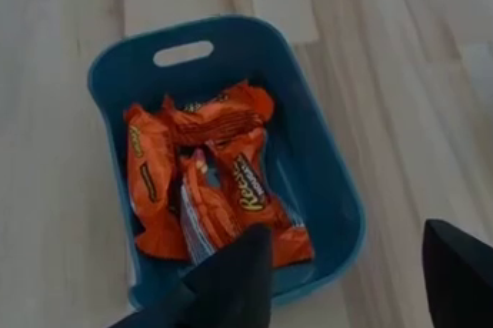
- If the image centre were the origin and the x-axis pointed right, would the orange candy packet at pixel (150, 149)'s x value be positive or negative?
(A) positive (B) negative
- B
- If the gripper's shell got scuffed by the orange candy packet at pixel (150, 149), which side, left or right in the camera's view, would the scuff most likely be on?
(A) left (B) right
- A
